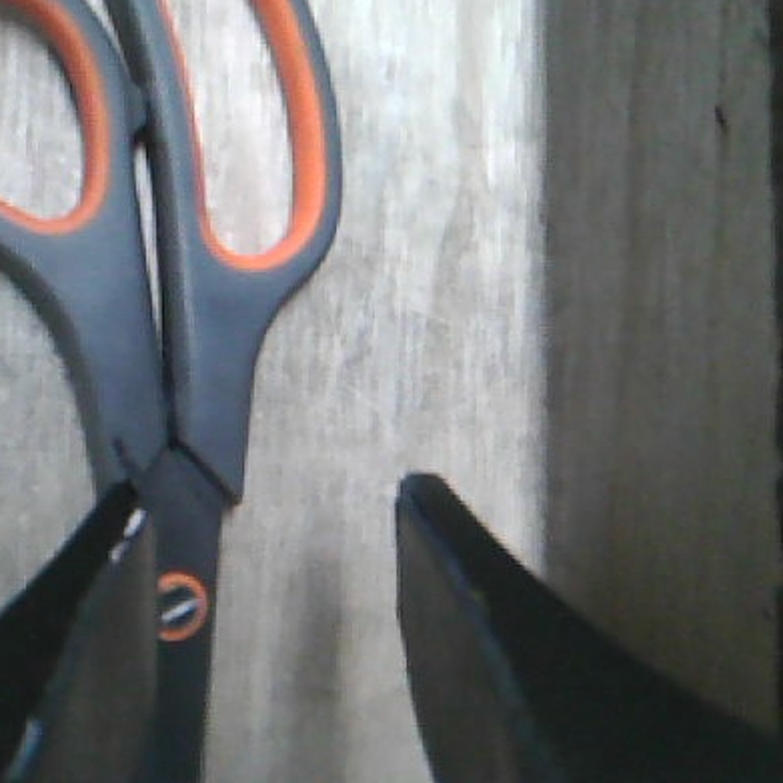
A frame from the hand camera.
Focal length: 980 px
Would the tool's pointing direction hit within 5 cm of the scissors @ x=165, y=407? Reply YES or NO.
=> YES
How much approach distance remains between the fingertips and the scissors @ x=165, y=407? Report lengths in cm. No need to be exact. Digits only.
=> 5
